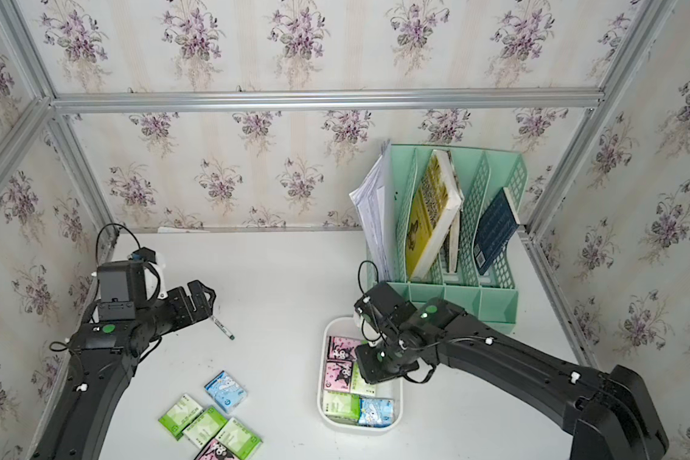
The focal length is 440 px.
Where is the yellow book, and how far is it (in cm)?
(424, 243), 101.0 cm
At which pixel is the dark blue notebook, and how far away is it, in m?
(491, 237), 1.087 m
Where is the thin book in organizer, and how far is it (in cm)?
(454, 243), 105.5 cm
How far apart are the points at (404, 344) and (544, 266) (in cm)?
80.1
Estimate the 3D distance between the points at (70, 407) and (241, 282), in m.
0.769
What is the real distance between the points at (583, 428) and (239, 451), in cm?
58.9
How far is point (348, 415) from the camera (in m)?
0.868
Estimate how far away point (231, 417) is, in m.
0.881
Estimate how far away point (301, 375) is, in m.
0.923
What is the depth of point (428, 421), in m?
0.873
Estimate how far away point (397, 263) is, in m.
1.141
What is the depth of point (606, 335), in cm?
100.6
